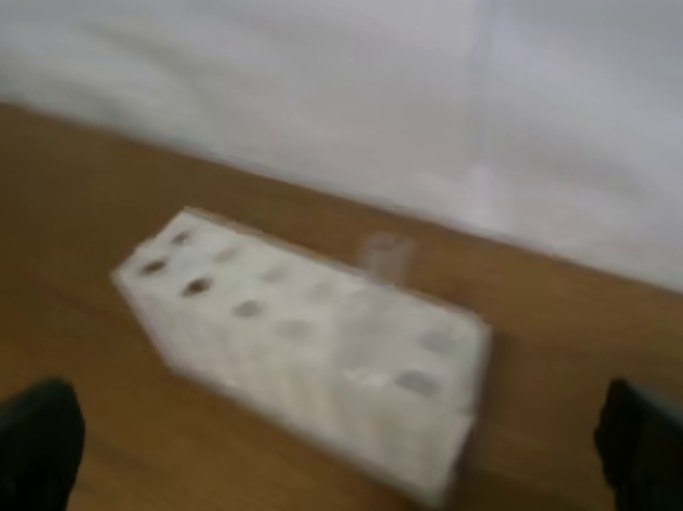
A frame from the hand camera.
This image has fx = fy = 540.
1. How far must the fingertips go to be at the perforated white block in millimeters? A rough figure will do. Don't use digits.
one hundred thirty-nine millimetres
